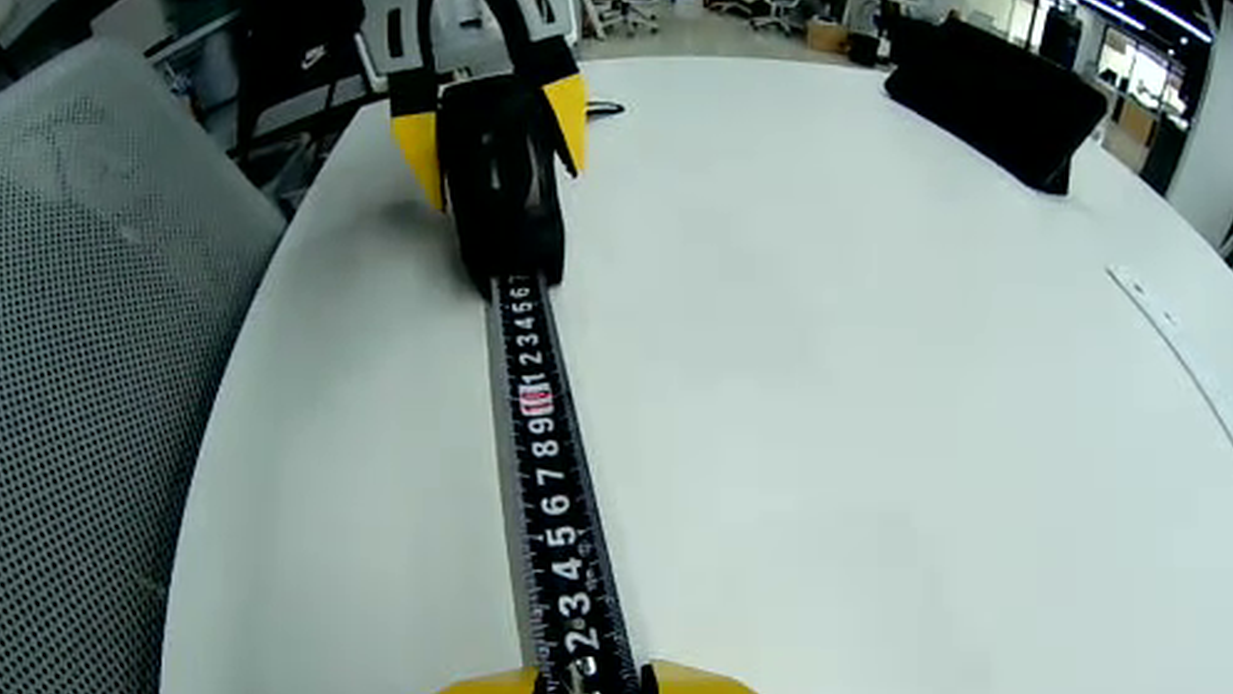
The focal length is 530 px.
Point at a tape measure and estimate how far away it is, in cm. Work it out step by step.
Location: (550, 506)
Edges: (507, 512), (592, 493)
Size in the image = √((592 - 507)² + (512 - 493)²) = 87 px
True size ≈ 2.5 cm
Distance from the camera = focal length × true size / size in the image = 530 × 2.5 / 87 = 15.2 cm
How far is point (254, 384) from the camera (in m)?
0.205
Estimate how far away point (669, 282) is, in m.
0.225
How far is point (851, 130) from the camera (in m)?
0.351
